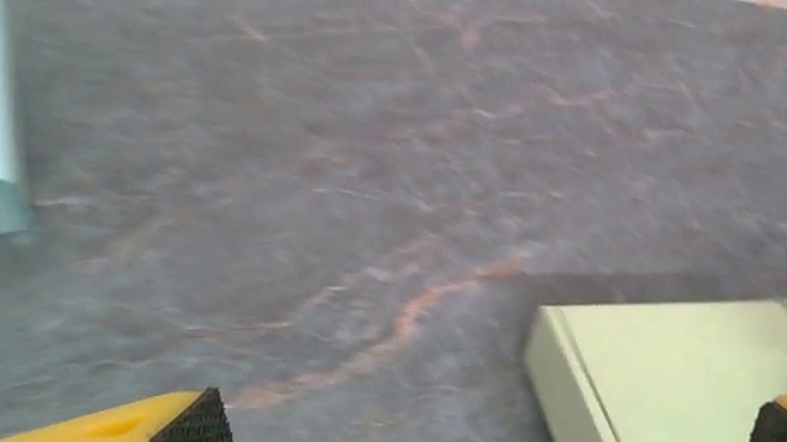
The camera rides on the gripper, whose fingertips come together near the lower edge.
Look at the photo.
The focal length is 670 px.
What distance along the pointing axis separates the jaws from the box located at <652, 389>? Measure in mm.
~155 mm.
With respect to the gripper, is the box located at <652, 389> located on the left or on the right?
Right.
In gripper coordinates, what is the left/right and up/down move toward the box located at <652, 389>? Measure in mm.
Right: 71 mm, down: 139 mm.
